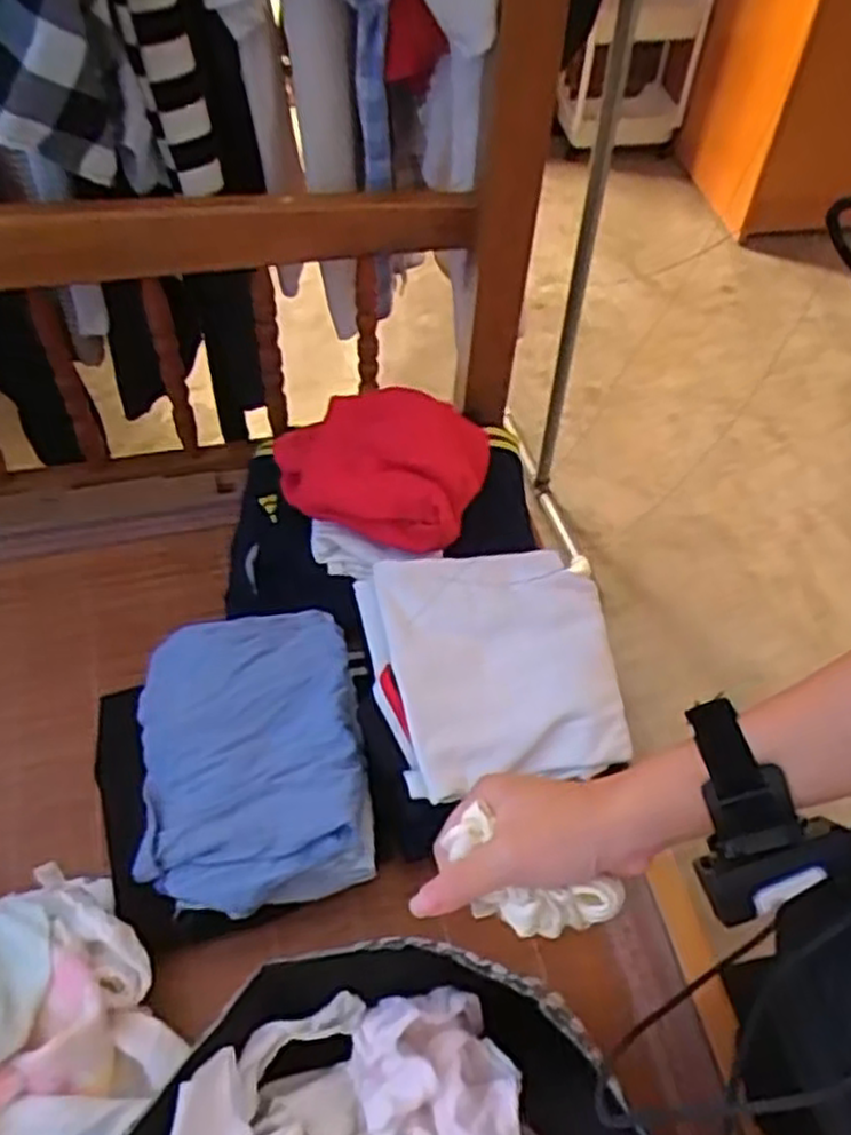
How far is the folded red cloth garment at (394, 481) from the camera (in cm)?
92.6
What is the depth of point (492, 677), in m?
0.773
